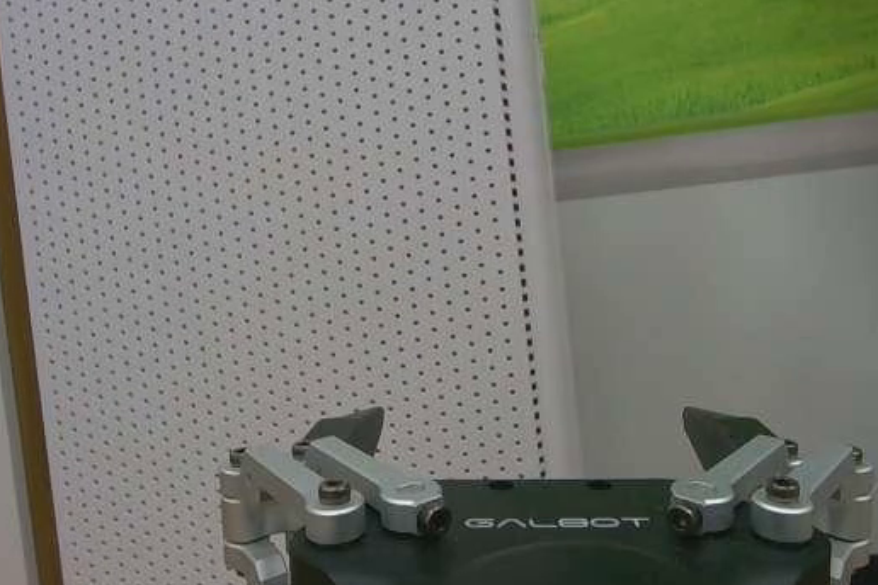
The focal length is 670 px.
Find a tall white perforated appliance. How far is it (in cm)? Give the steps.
Pixel: (262, 191)
Edge pixels: (28, 275), (552, 215)
Size in pixels = sqrt((552 - 28)^2 + (275 - 215)^2) = 527 px
Physical size ≈ 54.5 cm
Distance = focal length * physical size / size in pixels = 670 * 54.5 / 527 = 69.3 cm
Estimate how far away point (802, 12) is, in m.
1.06
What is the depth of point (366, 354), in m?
0.64
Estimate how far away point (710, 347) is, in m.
1.11
